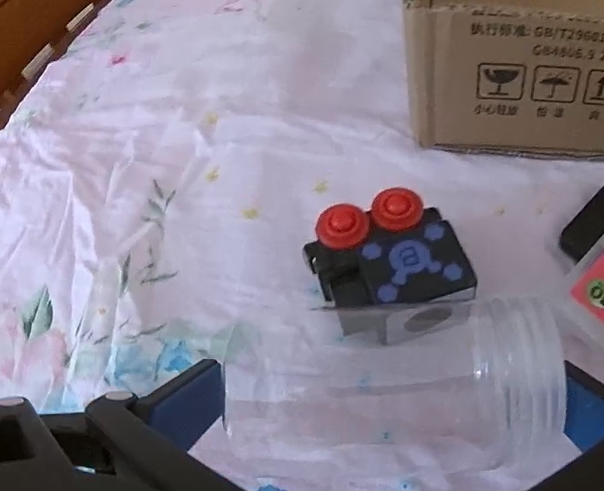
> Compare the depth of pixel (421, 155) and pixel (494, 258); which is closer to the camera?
Pixel (494, 258) is closer to the camera.
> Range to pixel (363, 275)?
About 16.5 centimetres from the camera.
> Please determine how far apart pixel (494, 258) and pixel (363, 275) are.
That's roughly 6.1 centimetres.
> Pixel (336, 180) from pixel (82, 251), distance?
Just about 12.8 centimetres.
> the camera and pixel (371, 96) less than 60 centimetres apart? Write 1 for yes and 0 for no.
1
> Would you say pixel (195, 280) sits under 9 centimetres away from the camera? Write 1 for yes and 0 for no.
0
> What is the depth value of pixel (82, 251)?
About 22.7 centimetres from the camera.
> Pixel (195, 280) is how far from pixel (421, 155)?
About 11.8 centimetres.
